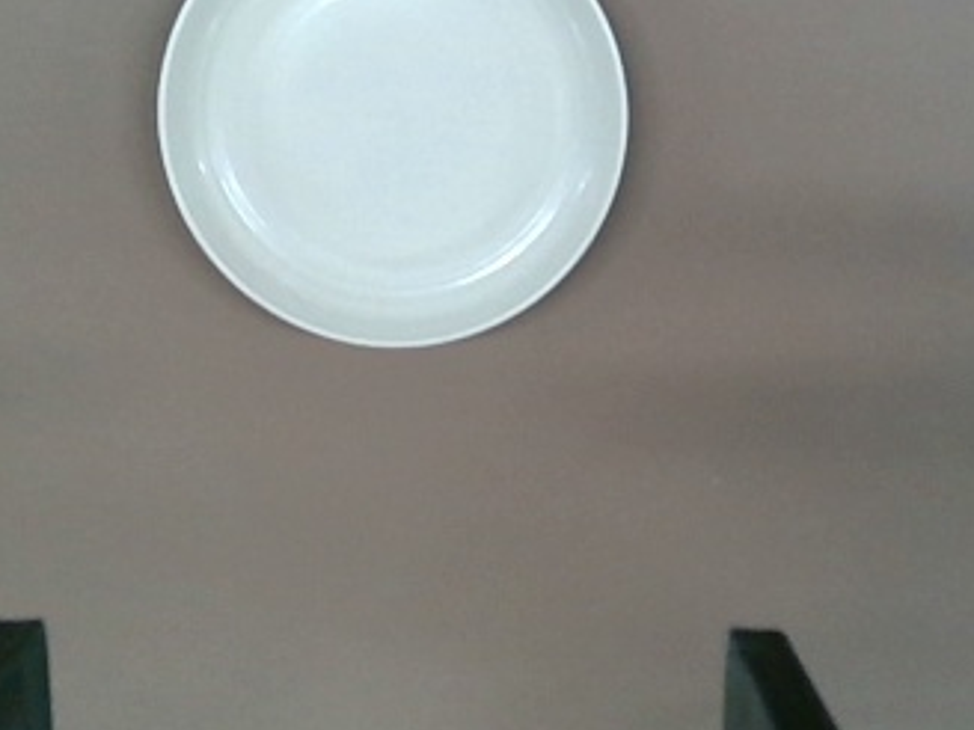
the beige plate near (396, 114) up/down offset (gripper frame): 73 mm up
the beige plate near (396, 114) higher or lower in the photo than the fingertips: Higher
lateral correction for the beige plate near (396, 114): Left
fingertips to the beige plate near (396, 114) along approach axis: 353 mm
